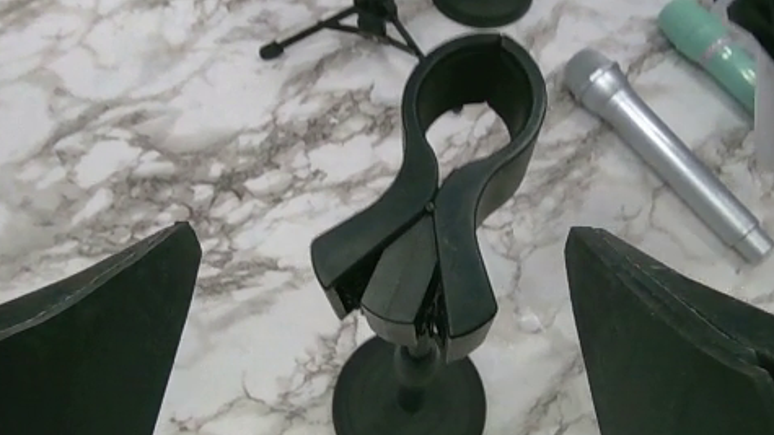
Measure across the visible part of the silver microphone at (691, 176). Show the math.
Real size ≈ 23.2 cm
Edge pixels: (572, 57), (768, 253)
Apparent size = sqrt((768 - 572)^2 + (253 - 57)^2) = 277 px
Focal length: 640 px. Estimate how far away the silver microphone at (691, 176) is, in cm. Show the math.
Distance from the camera = focal length * real size / apparent size = 640 * 23.2 / 277 = 53.6 cm
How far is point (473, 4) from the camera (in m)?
0.647
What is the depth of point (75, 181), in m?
0.539
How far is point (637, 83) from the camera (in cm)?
62.3
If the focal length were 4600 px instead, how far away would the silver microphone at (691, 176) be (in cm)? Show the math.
Distance from the camera = focal length * real size / apparent size = 4600 * 23.2 / 277 = 385.3 cm
